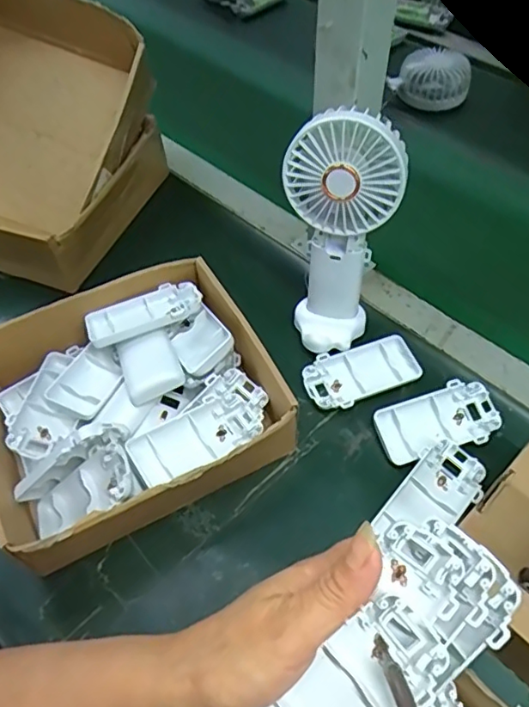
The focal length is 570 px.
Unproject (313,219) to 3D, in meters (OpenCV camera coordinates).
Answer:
(0.038, -0.103, 0.435)

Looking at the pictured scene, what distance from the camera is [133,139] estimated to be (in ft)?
1.86

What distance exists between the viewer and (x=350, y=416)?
1.518 ft

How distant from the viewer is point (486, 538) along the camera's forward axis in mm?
354

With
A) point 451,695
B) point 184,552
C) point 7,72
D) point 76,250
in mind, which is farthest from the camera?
point 7,72

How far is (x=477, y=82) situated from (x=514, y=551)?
0.65 m

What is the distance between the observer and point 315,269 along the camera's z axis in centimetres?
47.2

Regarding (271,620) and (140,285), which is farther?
(140,285)

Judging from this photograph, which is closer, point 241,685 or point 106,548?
point 241,685

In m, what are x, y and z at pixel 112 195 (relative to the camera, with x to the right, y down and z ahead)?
(-0.147, -0.152, 0.547)

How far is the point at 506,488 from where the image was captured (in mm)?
372

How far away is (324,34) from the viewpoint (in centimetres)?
38.1

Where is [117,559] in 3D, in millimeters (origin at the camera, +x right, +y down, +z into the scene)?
(-106, 148, 407)

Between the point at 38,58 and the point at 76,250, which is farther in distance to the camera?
the point at 38,58

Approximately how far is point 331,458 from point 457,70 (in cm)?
53.5

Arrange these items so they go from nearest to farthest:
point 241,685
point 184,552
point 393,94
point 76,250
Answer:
point 241,685 < point 184,552 < point 76,250 < point 393,94

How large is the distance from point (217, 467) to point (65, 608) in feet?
0.48

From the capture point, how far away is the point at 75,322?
475 mm

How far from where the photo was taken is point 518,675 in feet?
1.15

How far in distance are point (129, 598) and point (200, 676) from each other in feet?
0.53

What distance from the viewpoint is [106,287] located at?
471 mm

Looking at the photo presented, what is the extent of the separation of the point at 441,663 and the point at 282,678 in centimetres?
7.3

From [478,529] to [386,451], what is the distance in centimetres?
9.9
